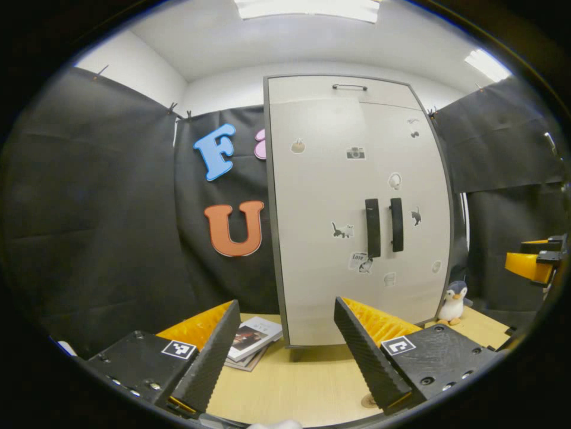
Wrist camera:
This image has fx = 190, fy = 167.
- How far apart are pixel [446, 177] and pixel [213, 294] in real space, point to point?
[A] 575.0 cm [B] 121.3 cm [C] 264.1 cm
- B
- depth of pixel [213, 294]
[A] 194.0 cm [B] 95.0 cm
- B
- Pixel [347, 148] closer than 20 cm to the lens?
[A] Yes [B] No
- B
